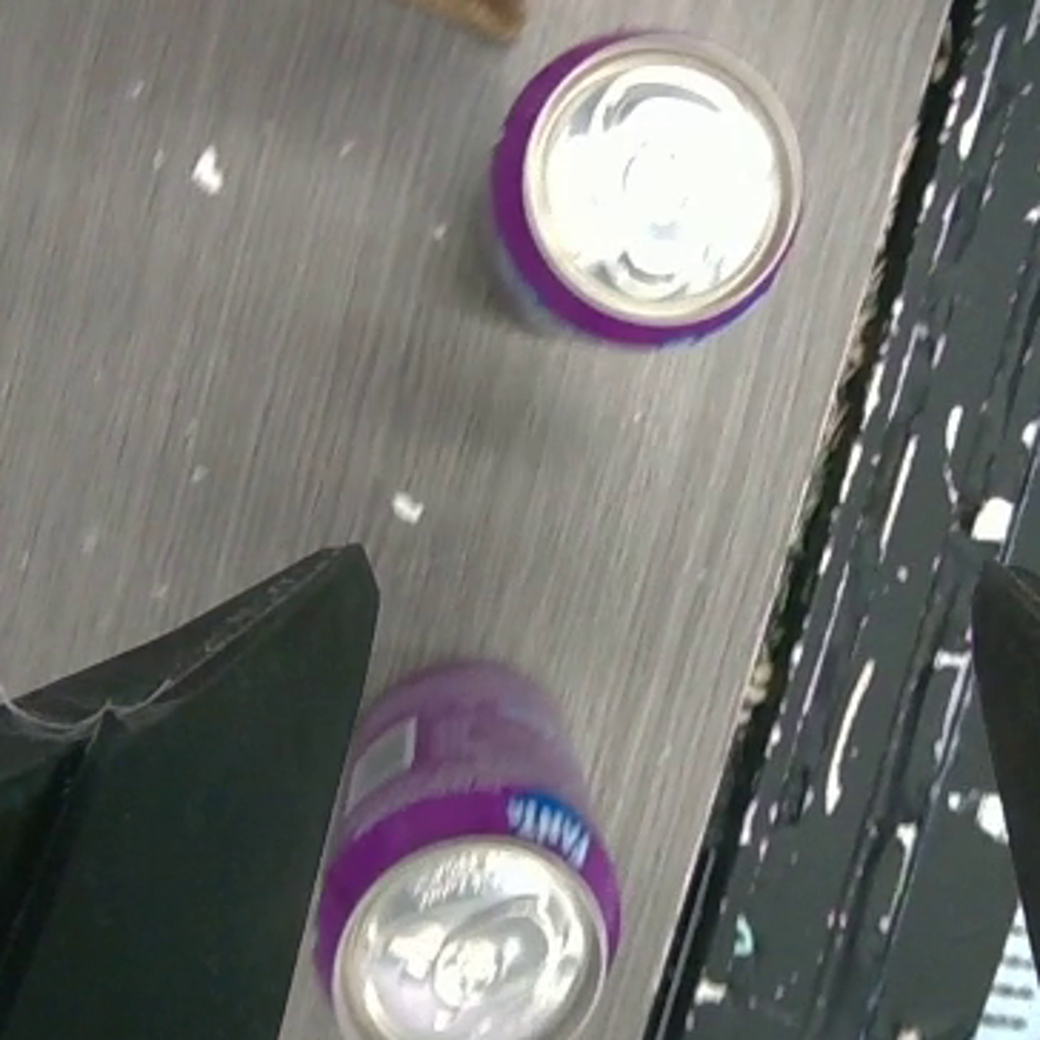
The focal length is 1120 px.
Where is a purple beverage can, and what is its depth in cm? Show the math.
Position in the image: (644, 181)
Edges: (647, 32), (647, 347)
Size in the image = 347 - 32 = 315 px
Physical size ≈ 6.1 cm
Depth = focal length · physical size / size in the image = 1120 · 6.1 / 315 = 21.7 cm
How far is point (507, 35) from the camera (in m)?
0.315
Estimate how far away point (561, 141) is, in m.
0.212
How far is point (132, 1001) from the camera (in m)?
0.087
